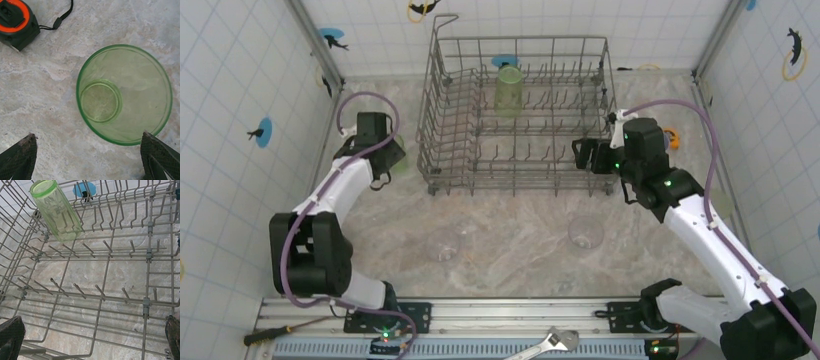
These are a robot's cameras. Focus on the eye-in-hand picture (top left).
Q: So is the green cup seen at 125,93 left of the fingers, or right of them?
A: right
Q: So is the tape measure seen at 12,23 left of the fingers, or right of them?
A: left
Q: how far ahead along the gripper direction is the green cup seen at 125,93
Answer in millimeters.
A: 120 millimeters
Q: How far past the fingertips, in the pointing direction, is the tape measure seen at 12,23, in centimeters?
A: 11.6 centimeters
